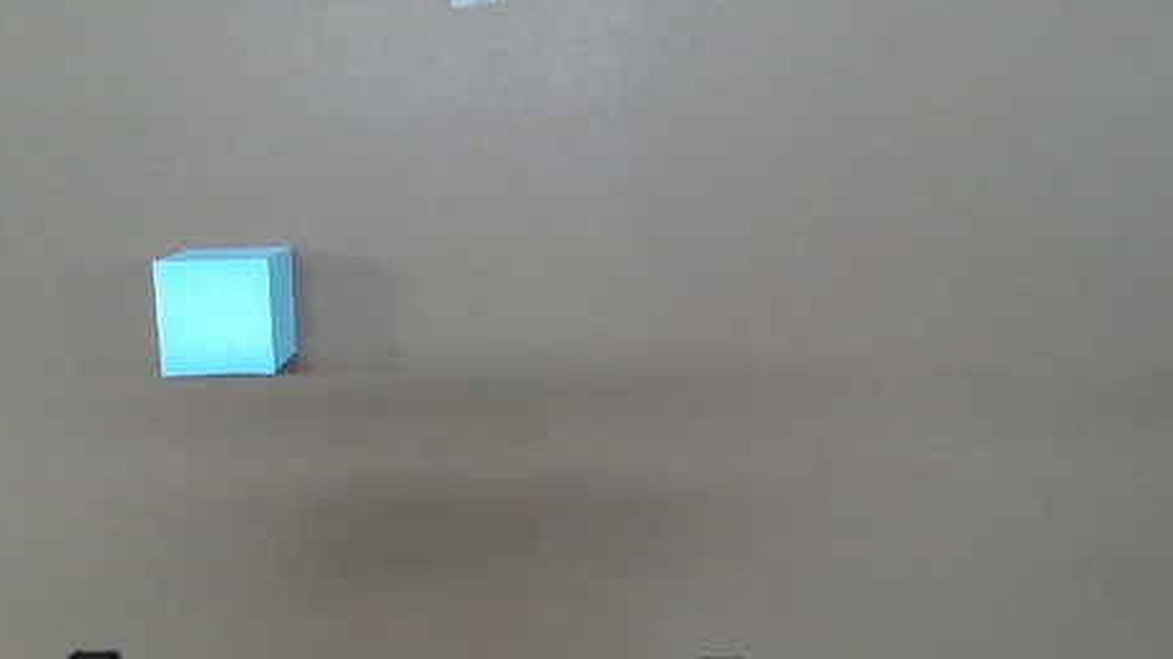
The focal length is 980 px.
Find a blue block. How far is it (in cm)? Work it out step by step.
Pixel: (225, 303)
Endpoints: (223, 249), (227, 372)
Size in the image = √((227 - 223)² + (372 - 249)²) = 123 px
Actual size ≈ 6.4 cm
Depth = focal length · actual size / size in the image = 980 · 6.4 / 123 = 51.0 cm
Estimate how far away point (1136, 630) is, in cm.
57.8
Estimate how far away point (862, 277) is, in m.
0.548
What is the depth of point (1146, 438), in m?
0.560
